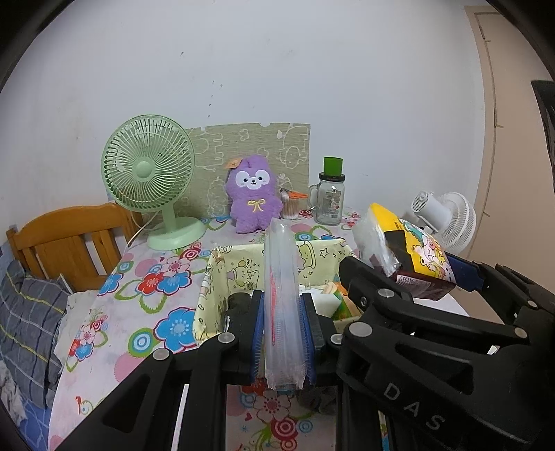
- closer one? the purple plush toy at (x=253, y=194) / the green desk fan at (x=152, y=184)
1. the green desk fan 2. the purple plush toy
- 1.
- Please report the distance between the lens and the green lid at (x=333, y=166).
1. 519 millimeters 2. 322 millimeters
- 1.
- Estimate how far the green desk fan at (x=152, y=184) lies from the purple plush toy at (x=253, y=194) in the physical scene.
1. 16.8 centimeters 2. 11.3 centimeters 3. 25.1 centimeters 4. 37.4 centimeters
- 3.
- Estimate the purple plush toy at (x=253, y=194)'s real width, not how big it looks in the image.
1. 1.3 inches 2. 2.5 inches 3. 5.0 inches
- 3.
